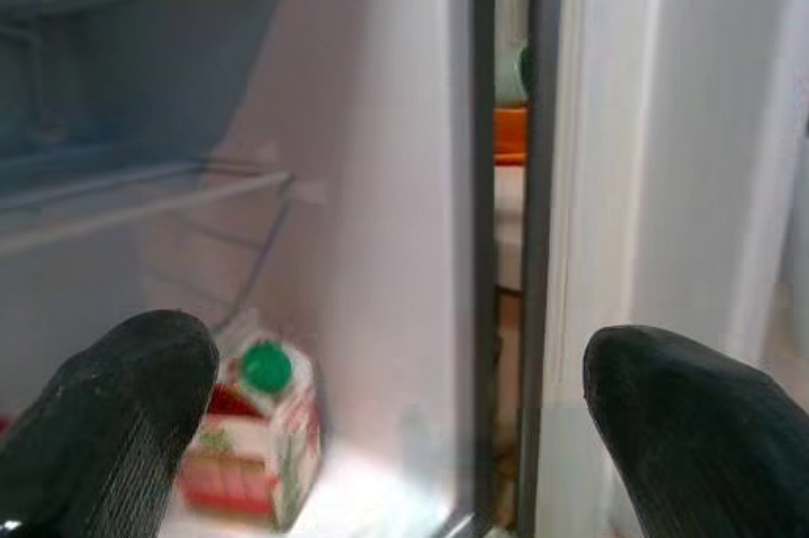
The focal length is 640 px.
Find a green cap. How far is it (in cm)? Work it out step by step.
Position in the image: (265, 362)
Edges: (247, 349), (285, 387)
Size in pixels = √((285 − 247)² + (387 − 349)²) = 54 px
Real size ≈ 3.1 cm
Distance = focal length × real size / size in pixels = 640 × 3.1 / 54 = 36.7 cm
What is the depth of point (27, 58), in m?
0.45
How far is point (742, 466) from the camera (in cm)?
6.6
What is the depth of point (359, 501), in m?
0.38
